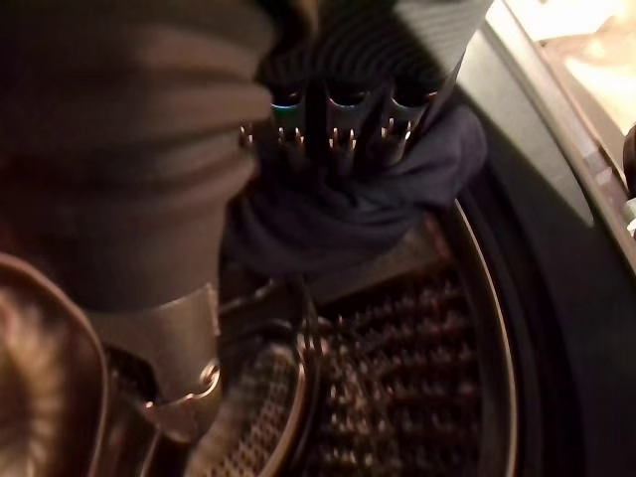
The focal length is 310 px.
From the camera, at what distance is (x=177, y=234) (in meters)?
0.06

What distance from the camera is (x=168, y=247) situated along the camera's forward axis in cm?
6.5

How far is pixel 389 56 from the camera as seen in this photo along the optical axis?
0.07 m

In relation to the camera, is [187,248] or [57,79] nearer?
[57,79]

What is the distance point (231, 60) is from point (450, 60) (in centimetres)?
5.5

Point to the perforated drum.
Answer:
(417,378)

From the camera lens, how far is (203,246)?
7.1 centimetres

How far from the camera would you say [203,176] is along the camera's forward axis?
0.197ft

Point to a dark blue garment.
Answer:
(349, 214)

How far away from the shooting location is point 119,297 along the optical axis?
6.9 cm

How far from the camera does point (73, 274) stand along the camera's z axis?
66mm

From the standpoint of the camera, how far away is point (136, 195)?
0.182 feet

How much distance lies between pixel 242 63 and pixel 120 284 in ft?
0.16

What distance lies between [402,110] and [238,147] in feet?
0.17

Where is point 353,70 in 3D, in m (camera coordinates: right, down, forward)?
(0.012, -0.044, 0.075)

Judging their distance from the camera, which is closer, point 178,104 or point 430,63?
point 178,104

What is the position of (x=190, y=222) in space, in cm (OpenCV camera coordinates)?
(-2.3, -0.6, 6.4)

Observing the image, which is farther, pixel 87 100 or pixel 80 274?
pixel 80 274
